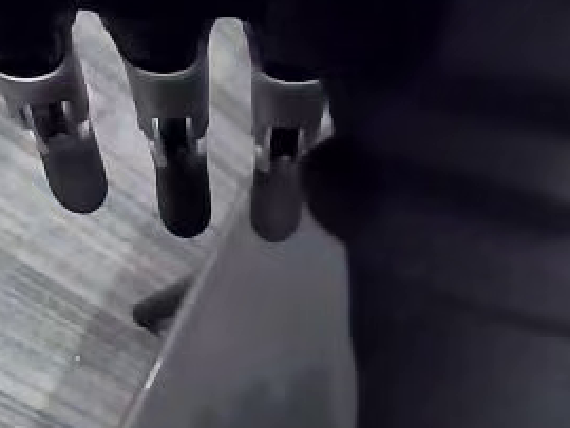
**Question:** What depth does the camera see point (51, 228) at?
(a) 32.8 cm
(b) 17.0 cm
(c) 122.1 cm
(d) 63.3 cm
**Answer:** d

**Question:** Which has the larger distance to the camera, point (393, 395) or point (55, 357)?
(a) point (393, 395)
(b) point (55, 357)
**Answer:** b

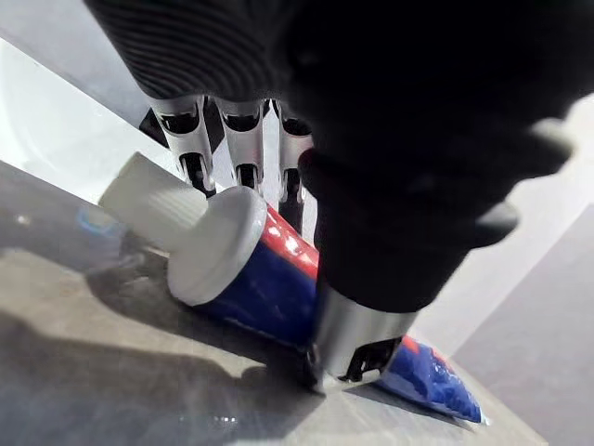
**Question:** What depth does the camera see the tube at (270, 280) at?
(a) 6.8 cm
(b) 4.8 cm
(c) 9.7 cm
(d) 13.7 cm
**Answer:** c

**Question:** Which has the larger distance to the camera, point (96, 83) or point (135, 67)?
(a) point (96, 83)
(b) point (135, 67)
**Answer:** a

